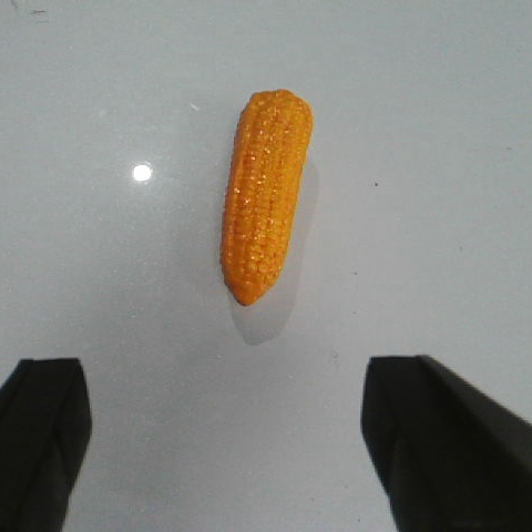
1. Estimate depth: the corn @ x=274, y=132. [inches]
I'd say 12.8 inches.
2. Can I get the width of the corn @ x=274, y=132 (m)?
0.041 metres or so.
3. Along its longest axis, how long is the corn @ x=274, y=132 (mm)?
134 millimetres or so.
